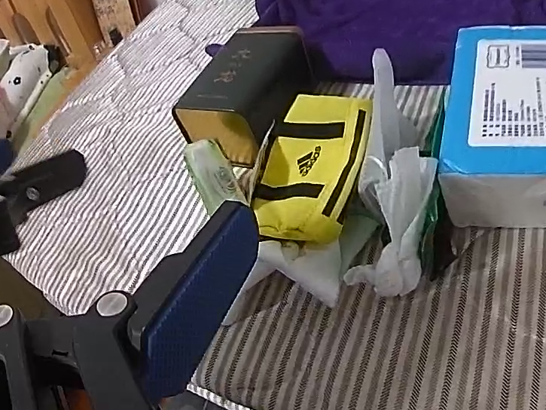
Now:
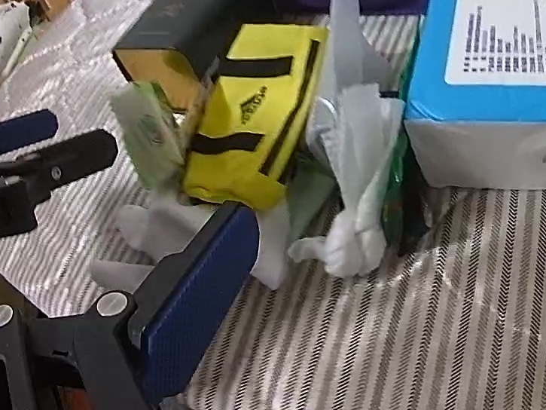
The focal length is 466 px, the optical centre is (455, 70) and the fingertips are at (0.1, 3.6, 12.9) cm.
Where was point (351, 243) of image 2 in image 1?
[395, 270]
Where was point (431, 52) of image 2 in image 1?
[456, 120]
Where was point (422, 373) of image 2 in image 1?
[452, 370]
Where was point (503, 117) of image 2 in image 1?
[513, 171]
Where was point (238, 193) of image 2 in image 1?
[305, 231]
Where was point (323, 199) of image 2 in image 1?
[368, 236]
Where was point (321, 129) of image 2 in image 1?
[372, 181]
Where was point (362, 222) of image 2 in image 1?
[404, 253]
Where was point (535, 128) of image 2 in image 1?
[538, 179]
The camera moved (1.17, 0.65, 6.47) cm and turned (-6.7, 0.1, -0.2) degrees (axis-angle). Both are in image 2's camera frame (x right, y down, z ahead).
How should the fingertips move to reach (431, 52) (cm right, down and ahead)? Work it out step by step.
Match in image 1: (456, 120)
Lens distortion: small
Corrected for the turn = (456, 120) rotated by (6.7, -0.1, 0.2) degrees = (455, 65)
Shift in x = 455 - 431 = 24 px
Pixels from centre = 455 - 455 = 0 px
Depth = (focal length * move right - pixels from centre * move ahead) / shift = (466 * 1.17 - 0 * 6.47) / 24 = (545.22 - 0) / 24 = 545.22 / 24 = 22.7 cm
Right of the camera = (x - centre x) * depth / focal length = (431 - 455) * 22.7 / 466 = -1.2 cm
Down from the camera = (y - centre y) * depth / focal length = (52 - 70) * 22.7 / 466 = -0.9 cm
Offset = (right, down, depth) - fingertips = (-1.2, -0.9, 22.7) - (0.1, 3.6, 12.9) = (-1.3, -4.5, 9.8) cm
Between the fingers? no
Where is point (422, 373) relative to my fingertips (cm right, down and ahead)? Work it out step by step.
Match in image 1: (452, 370)
Lens distortion: too large to triangulate
Estimated depth ≈ 17.3 cm
Right of the camera ≈ -1.4 cm
Down from the camera ≈ 13.3 cm
Offset = (right, down, depth) - fingertips = (-1.4, 13.3, 17.3) - (0.1, 3.6, 12.9) = (-1.5, 9.7, 4.4) cm
Between the fingers? no
